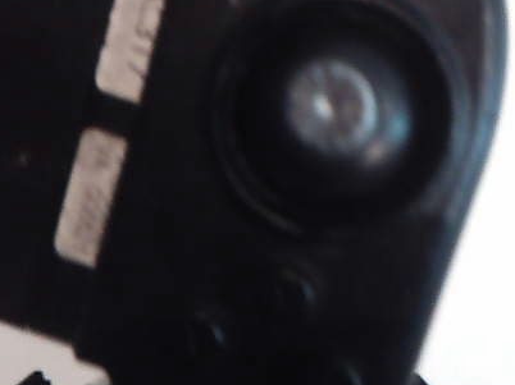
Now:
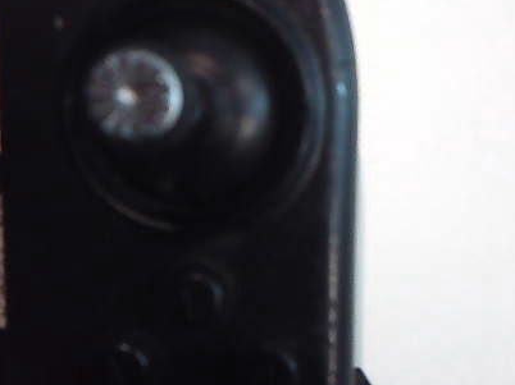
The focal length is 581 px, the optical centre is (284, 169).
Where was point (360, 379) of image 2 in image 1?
on the gripper
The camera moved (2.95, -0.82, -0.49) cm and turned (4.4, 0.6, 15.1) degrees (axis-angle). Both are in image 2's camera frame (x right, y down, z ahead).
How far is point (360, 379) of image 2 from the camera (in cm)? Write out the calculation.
Match in image 1: it moves with the camera, so can't triangulate
Estimated depth: about 9.3 cm
